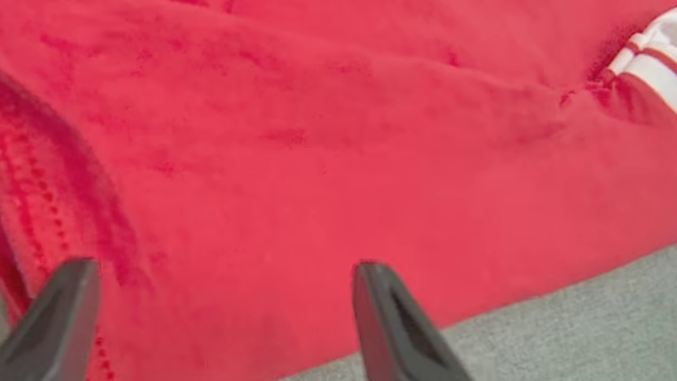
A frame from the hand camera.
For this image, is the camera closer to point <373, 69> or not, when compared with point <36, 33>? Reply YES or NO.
NO

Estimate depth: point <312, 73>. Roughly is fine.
approx. 0.17 meters

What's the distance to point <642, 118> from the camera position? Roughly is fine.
approx. 0.29 meters

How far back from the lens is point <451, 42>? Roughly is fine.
approx. 0.23 meters

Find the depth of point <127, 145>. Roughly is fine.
approx. 0.14 meters

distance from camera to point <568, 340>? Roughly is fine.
approx. 0.23 meters

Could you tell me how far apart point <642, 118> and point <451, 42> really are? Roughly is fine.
approx. 0.11 meters

